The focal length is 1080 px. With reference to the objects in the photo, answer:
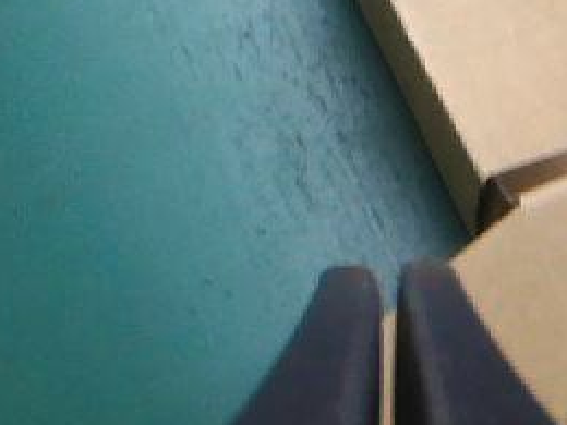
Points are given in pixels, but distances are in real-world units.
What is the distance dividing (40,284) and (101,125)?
7.2 centimetres

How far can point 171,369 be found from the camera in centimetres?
44.7

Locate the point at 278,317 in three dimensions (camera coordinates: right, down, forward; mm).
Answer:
(-2, 42, 448)

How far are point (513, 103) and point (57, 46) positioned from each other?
0.234 m

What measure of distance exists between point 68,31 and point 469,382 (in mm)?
432

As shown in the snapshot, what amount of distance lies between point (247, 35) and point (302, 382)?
0.406 meters

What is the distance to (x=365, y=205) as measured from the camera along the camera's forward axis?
0.457m

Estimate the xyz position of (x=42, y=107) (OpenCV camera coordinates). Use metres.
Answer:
(-0.106, -0.047, 0.487)

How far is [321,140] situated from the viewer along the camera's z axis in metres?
0.468

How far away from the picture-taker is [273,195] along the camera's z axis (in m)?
0.463

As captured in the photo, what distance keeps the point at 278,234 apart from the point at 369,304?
351 millimetres

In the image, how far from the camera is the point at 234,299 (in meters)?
0.452

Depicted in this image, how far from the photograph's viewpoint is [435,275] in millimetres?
113

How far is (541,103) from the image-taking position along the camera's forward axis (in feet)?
1.150

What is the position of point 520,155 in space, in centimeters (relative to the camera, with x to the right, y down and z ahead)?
(7.6, -1.8, 34.2)

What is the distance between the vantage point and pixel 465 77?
0.350m

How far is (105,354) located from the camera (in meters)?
0.451
